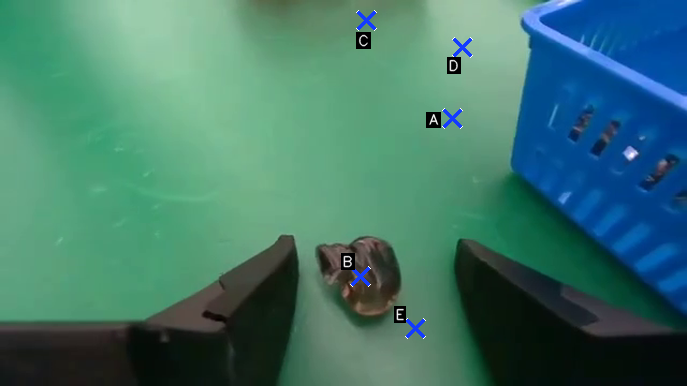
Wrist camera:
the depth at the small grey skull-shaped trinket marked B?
Around 98 mm.
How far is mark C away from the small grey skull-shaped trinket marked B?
Around 157 mm.
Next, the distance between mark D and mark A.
Around 57 mm.
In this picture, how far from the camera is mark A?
Around 145 mm.
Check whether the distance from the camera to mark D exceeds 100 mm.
Yes.
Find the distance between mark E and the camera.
Around 95 mm.
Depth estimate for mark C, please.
Around 197 mm.
